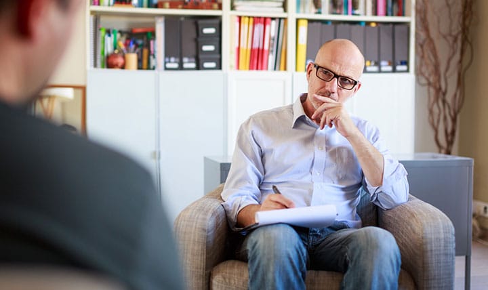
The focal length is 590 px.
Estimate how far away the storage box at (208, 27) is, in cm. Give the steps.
Edges: (197, 27), (220, 27)
Actual size ≈ 15.2 cm
Size in pixels = 220 − 197 = 23 px
Distance from the camera = focal length × actual size ÷ size in pixels = 590 × 15.2 ÷ 23 = 389.9 cm
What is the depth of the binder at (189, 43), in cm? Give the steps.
Edges: (188, 18), (189, 69)
Actual size ≈ 33.4 cm
Size in pixels = √((189 − 188)² + (69 − 18)²) = 51 px
Distance from the camera = focal length × actual size ÷ size in pixels = 590 × 33.4 ÷ 51 = 386.4 cm
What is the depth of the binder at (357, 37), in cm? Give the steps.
Edges: (362, 26), (363, 54)
Actual size ≈ 19.2 cm
Size in pixels = √((363 − 362)² + (54 − 26)²) = 28 px
Distance from the camera = focal length × actual size ÷ size in pixels = 590 × 19.2 ÷ 28 = 404.6 cm
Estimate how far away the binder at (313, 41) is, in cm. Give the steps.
Edges: (315, 21), (313, 61)
Actual size ≈ 26.8 cm
Size in pixels = √((315 − 313)² + (61 − 21)²) = 40 px
Distance from the camera = focal length × actual size ÷ size in pixels = 590 × 26.8 ÷ 40 = 395.3 cm
